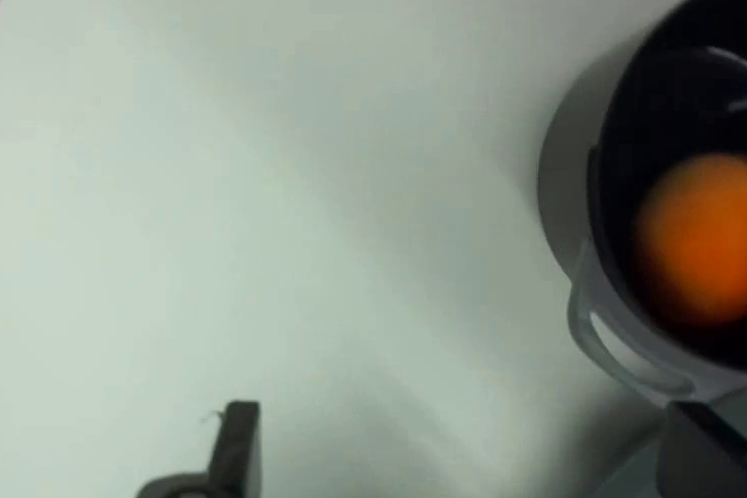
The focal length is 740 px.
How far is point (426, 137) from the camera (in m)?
0.290
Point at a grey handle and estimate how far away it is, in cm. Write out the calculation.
Pixel: (699, 381)
Edges: (573, 287), (711, 400)
Apparent size = sqrt((711 - 573)**2 + (400 - 287)**2) = 178 px
Actual size ~ 5.2 cm
Distance = focal length * actual size / apparent size = 740 * 5.2 / 178 = 21.6 cm
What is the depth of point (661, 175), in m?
0.272
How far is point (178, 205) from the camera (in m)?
0.298
